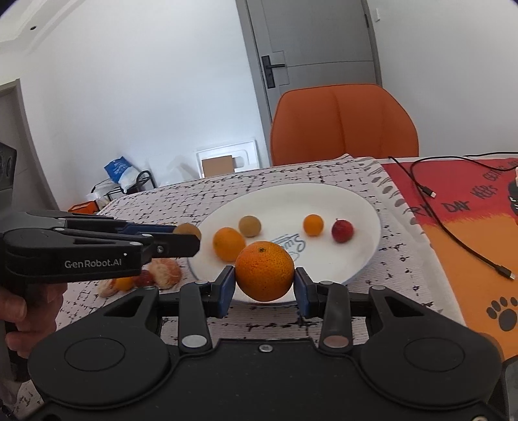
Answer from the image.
<question>If a laser dot intended for the brown-green fruit located at (249, 224) fell on the red fruit located at (342, 231), would the dot be off to the right or left of where it should be?</question>
<answer>right</answer>
<question>Moving rightward in the image from the red fruit located at (342, 231), is the gripper heading away from or toward the brown-green fruit located at (249, 224)?</question>
<answer>away from</answer>
